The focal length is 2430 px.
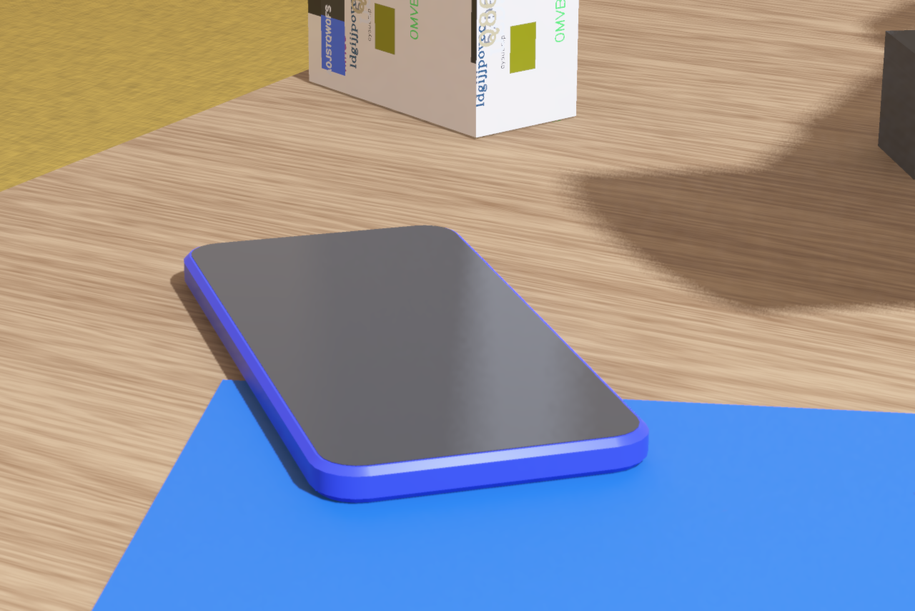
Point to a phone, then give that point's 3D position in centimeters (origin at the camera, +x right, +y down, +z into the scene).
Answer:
(407, 365), at (-1.1, 1.4, 55.4)

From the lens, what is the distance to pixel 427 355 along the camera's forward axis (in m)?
0.56

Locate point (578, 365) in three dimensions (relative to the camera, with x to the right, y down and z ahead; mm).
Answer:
(28, 14, 554)

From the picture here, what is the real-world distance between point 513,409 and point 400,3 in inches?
11.00

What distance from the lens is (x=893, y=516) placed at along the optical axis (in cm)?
49.8

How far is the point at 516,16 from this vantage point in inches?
29.97

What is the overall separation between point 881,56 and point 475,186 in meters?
0.22

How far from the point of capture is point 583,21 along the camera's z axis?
0.92 meters

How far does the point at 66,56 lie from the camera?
133.27 inches

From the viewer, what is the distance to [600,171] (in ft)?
2.40

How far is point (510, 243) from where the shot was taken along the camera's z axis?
667mm

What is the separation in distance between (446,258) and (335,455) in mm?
130

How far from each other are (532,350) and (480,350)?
0.040 ft

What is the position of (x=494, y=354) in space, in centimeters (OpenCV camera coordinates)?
(0.9, 1.1, 56.1)

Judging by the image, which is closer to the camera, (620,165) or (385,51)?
(620,165)

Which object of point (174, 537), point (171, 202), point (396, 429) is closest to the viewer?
point (174, 537)

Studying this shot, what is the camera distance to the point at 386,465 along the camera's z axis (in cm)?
50.1
